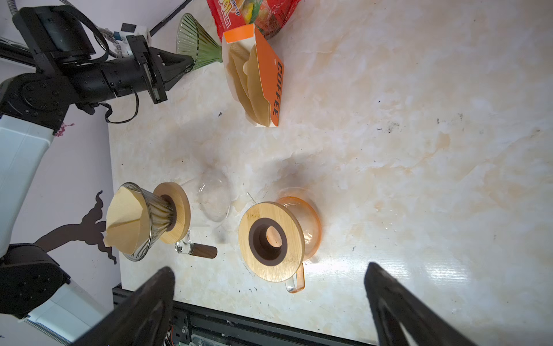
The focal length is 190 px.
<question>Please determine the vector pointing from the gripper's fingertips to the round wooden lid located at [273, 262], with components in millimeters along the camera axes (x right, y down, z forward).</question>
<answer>(7, 73, 165)</answer>
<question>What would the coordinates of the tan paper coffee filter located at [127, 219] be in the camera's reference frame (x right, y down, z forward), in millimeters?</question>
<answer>(-232, 85, 318)</answer>
